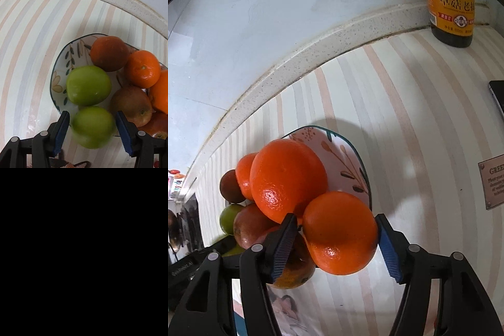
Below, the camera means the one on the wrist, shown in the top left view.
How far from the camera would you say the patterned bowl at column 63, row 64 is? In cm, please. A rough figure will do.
15 centimetres
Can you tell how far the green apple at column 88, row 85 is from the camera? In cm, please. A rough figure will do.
12 centimetres
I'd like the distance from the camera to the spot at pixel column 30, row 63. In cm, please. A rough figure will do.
16 centimetres
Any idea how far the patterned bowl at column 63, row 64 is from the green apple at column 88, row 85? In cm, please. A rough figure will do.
6 centimetres
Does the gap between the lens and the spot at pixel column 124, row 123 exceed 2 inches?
Yep
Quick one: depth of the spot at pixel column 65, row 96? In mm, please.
155 millimetres
